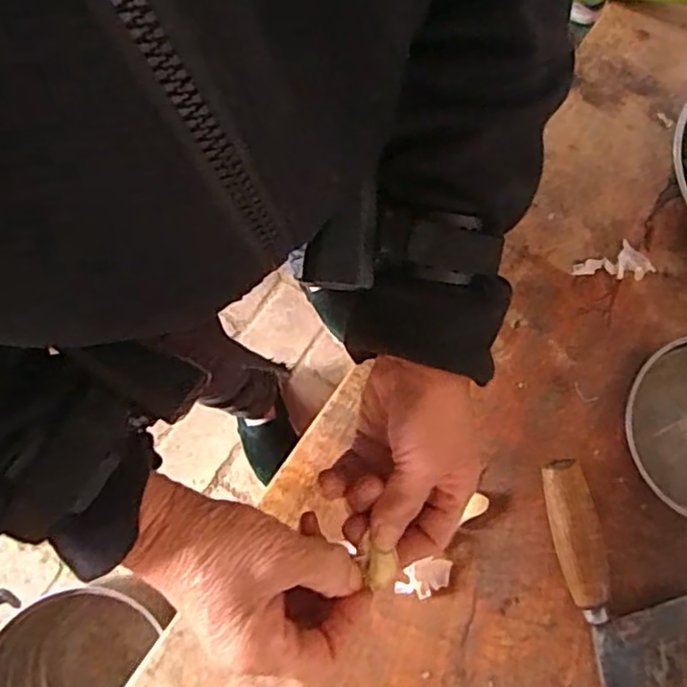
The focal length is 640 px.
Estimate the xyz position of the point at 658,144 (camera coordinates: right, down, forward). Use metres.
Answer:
(0.260, -0.164, 0.483)

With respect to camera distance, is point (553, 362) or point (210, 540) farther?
point (553, 362)

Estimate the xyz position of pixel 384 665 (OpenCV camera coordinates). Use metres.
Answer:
(0.031, 0.208, 0.446)

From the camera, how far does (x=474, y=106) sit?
28.0 cm

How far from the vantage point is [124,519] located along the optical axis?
0.998 ft

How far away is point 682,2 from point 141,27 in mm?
520

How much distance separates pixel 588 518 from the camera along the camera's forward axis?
0.423 m

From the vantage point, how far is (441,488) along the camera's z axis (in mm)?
352

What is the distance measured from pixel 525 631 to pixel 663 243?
0.989 feet

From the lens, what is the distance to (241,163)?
20.5 cm

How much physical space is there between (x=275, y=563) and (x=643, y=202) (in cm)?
38.2

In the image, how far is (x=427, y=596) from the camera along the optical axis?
1.458 feet

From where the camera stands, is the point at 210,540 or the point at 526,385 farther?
the point at 526,385

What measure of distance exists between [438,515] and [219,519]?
0.381 feet

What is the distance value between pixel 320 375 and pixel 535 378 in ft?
2.433

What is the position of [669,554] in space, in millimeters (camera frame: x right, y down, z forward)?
(228, 145, 436)

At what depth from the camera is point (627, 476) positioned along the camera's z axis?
45.0 centimetres

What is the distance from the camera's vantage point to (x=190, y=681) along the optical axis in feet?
1.520

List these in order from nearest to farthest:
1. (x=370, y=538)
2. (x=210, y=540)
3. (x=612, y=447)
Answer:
(x=210, y=540), (x=370, y=538), (x=612, y=447)

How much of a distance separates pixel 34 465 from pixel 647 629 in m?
0.379

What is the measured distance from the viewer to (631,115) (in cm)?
49.0

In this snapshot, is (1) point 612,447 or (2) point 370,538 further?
(1) point 612,447

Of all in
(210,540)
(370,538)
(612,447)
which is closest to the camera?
(210,540)
